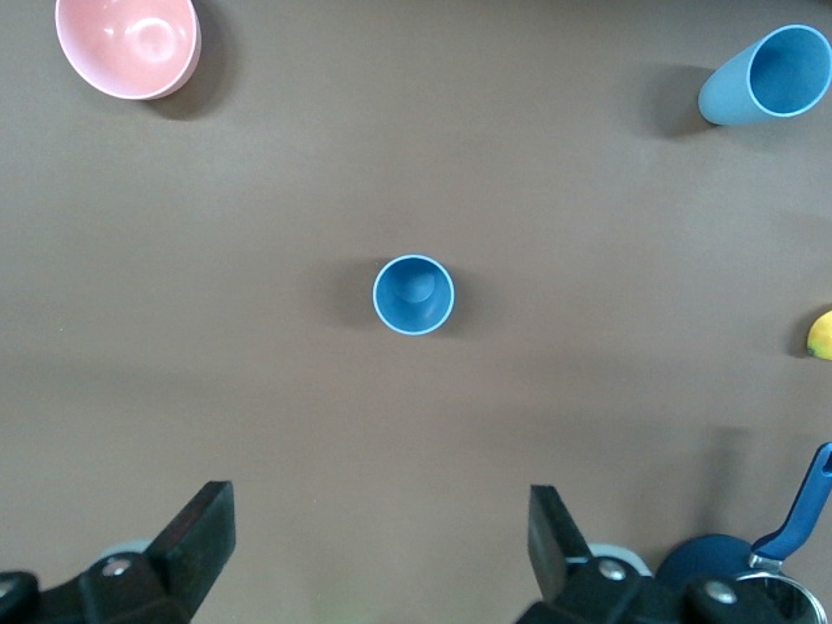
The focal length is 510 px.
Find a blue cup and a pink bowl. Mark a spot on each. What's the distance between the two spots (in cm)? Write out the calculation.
Blue cup: pixel (778, 77), depth: about 50.5 cm
Pink bowl: pixel (134, 48), depth: about 52.8 cm
Difference in the image plane: about 66.7 cm
Depth difference = 52.8 - 50.5 = 2.3 cm
Distance = sqrt(difference in the image plane^2 + depth difference^2) = sqrt(66.7^2 + 2.3^2) = 66.7 cm
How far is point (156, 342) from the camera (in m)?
0.60
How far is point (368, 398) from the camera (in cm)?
61.8
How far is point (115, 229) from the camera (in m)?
0.58
